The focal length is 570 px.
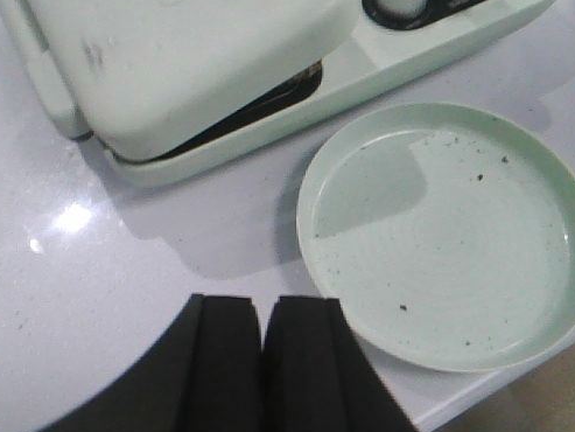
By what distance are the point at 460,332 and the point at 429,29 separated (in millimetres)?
195

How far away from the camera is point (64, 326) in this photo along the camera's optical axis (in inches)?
13.70

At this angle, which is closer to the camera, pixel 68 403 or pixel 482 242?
pixel 68 403

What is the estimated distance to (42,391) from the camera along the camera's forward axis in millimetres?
331

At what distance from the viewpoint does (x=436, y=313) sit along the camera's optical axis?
35.3 cm

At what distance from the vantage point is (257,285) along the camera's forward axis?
0.363 metres

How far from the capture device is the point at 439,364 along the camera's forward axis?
333mm

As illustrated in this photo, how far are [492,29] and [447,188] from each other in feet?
0.368

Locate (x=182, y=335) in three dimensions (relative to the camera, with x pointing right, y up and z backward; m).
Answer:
(-0.018, -0.020, -0.096)

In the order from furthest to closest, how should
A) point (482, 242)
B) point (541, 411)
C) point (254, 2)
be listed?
point (541, 411) → point (482, 242) → point (254, 2)

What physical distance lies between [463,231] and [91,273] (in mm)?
241

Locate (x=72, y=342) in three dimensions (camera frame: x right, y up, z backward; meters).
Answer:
(-0.130, -0.076, -0.344)

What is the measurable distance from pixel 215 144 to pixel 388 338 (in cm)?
15.5

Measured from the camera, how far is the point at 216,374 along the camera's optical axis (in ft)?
0.293

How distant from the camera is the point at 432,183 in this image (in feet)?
1.283

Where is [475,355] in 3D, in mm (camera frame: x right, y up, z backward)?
(110, -81, -343)

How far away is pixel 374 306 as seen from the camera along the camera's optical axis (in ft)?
1.162

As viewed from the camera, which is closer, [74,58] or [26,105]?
[74,58]

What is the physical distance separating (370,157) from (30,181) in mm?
236

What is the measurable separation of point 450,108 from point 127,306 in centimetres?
25.3

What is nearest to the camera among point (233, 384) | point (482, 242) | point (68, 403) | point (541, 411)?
point (233, 384)

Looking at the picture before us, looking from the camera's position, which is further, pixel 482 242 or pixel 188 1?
pixel 482 242

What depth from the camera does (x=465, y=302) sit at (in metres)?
0.356
